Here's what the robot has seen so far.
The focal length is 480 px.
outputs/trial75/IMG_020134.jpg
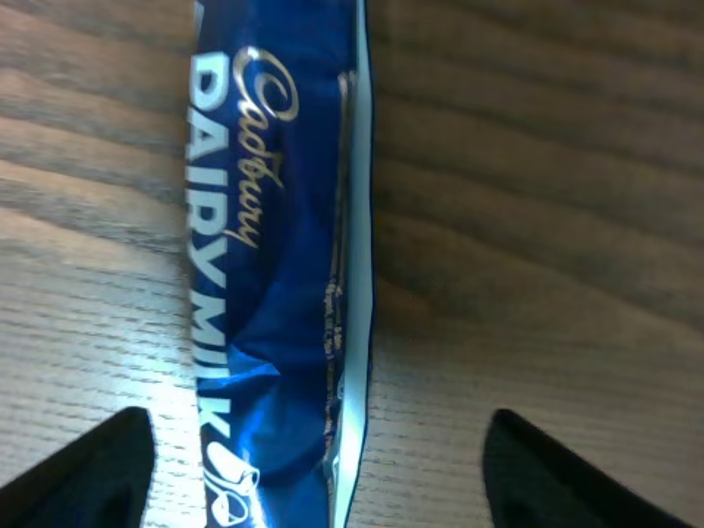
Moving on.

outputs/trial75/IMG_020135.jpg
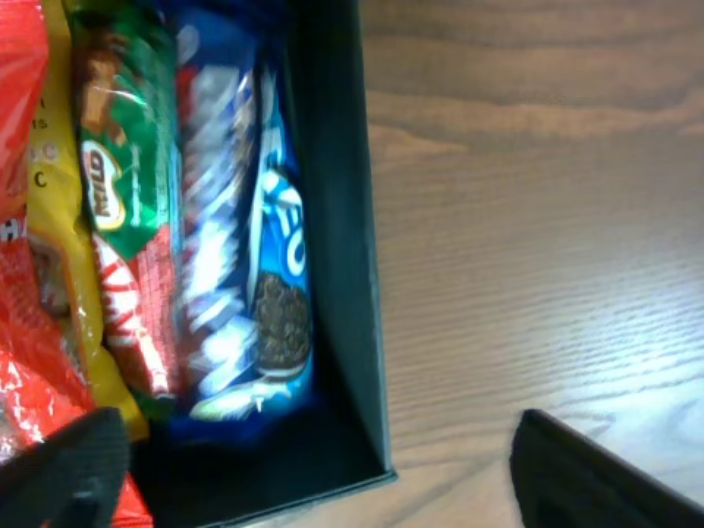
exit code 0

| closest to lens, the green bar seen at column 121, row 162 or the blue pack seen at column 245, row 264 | the green bar |
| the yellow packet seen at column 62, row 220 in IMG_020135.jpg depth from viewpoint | 13.7cm |
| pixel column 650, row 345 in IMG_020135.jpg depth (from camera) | 31.8cm |
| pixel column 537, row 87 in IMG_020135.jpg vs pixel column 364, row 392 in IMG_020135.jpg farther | pixel column 537, row 87 in IMG_020135.jpg |
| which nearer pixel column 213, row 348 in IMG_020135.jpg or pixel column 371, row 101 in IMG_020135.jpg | pixel column 213, row 348 in IMG_020135.jpg |
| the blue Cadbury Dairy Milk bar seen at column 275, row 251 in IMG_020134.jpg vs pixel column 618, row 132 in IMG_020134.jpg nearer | the blue Cadbury Dairy Milk bar seen at column 275, row 251 in IMG_020134.jpg |
